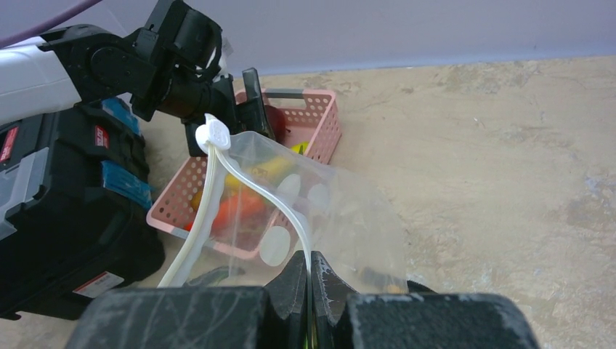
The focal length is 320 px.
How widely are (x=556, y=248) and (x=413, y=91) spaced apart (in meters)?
0.338

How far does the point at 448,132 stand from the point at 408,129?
63 millimetres

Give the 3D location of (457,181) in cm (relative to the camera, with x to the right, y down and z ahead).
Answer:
(20.3, 0.4, 44.4)

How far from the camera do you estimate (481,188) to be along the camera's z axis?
42.7cm

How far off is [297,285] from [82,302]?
537mm

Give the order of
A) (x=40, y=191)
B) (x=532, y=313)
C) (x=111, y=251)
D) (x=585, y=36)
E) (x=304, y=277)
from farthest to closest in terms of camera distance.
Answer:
(x=585, y=36), (x=111, y=251), (x=40, y=191), (x=532, y=313), (x=304, y=277)

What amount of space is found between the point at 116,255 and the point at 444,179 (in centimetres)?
47.4

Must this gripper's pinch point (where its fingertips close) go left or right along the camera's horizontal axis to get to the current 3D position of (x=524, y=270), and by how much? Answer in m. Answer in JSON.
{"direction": "right", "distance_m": 0.241}

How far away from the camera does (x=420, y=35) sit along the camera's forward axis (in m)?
0.587

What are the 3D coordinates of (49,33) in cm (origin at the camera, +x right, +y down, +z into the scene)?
(-23.4, -12.8, 27.6)

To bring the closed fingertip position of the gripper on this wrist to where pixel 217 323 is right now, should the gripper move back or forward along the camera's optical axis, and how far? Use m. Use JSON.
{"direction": "back", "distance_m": 0.115}

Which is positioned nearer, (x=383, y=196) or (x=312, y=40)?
(x=383, y=196)

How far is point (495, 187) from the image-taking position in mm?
421

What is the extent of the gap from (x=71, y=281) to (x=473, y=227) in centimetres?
54.1

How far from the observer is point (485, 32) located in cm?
54.6

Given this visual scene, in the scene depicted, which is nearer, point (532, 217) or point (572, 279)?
point (572, 279)

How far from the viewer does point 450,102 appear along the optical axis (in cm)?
53.4

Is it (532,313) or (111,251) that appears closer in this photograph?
(532,313)

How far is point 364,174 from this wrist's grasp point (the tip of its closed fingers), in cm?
36.5

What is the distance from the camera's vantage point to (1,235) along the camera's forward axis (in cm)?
35.2

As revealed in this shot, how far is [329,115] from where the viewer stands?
49.1 cm

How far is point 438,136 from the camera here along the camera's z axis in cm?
50.0

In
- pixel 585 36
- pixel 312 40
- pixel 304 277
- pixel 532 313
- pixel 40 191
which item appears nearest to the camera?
pixel 304 277

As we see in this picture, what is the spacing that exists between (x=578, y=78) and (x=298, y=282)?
0.600m

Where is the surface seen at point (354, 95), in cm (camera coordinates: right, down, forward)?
(8.0, -16.3, 61.9)

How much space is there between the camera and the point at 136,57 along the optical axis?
308 millimetres

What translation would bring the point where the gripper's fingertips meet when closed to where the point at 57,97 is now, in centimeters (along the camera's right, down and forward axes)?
(-22.9, -10.9, 13.5)
